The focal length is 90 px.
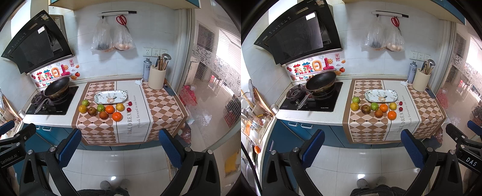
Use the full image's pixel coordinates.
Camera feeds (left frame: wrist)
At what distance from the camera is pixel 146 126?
0.618 meters

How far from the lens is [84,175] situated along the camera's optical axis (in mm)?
910

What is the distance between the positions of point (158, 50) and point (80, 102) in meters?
0.896

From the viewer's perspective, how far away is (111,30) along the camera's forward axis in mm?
610

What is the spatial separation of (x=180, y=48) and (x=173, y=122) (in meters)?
0.668

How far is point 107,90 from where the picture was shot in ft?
2.855

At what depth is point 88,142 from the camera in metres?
0.767

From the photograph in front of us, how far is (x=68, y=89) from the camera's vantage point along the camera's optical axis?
2.664 feet

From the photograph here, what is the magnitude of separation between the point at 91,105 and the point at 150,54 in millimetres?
739

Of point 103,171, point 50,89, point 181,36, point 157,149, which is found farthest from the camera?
point 157,149

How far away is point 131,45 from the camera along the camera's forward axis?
67.1 centimetres

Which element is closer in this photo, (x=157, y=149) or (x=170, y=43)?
(x=170, y=43)

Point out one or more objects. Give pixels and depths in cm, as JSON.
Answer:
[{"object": "empty plate", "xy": [98, 96], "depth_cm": 79.1}]

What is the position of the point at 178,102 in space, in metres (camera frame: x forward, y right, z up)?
(0.699, 0.510, 0.005)

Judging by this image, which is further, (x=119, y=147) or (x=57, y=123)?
(x=119, y=147)

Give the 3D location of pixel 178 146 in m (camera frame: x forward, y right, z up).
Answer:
(0.070, 0.057, -0.042)

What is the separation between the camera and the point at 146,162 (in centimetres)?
101.9

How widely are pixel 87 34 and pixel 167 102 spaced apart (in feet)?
3.030
